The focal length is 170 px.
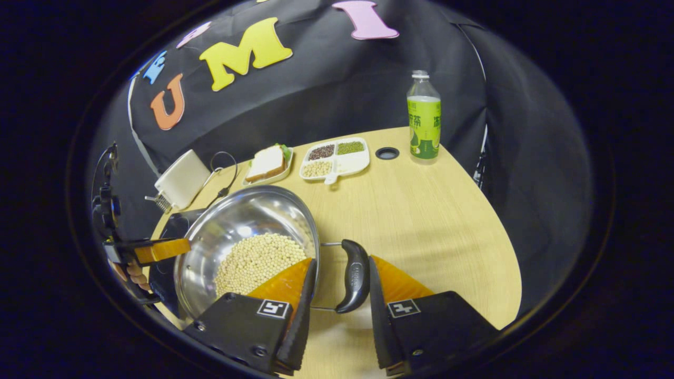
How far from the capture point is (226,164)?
65.0cm

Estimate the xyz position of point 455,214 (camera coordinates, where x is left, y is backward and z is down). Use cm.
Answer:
(-17.3, -20.7, 3.5)

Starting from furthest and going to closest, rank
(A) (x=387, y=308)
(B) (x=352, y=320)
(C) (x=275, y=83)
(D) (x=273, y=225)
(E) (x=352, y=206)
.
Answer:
(C) (x=275, y=83), (E) (x=352, y=206), (D) (x=273, y=225), (B) (x=352, y=320), (A) (x=387, y=308)

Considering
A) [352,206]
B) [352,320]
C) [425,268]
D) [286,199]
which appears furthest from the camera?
[352,206]

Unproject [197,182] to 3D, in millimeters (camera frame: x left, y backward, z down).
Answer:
(571, -511, -48)

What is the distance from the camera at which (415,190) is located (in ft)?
0.877

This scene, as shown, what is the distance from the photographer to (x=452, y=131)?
20.71 inches

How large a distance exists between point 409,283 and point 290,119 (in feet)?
2.073

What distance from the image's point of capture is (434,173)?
28.1cm

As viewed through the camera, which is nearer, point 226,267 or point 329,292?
point 329,292

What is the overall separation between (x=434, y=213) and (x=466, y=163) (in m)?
0.663

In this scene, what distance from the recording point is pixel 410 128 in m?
0.278

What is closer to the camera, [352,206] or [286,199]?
[286,199]

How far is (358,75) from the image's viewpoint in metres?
0.441

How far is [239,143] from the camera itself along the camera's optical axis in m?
0.592

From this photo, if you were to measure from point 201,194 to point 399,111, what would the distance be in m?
0.830

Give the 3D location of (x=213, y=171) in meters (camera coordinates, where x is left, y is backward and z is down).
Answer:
(0.539, -0.582, -0.108)

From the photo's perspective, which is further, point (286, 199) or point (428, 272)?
point (286, 199)

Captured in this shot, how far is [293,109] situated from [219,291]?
0.625 meters

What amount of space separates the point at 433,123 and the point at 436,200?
14.9 cm

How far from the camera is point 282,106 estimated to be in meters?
0.508

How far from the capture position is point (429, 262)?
0.171 metres

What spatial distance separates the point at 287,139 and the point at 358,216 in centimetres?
49.7
